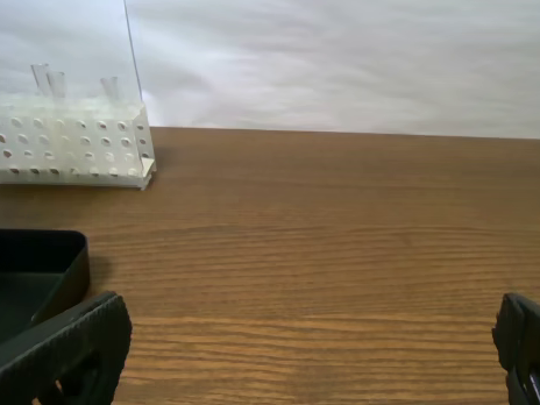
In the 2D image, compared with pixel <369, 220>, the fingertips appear lower.
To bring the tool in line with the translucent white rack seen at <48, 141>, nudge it left.
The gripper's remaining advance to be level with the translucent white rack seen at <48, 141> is 29 cm.
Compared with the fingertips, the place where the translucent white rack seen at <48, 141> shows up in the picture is higher.
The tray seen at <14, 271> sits 34 cm from the gripper's fingertips.
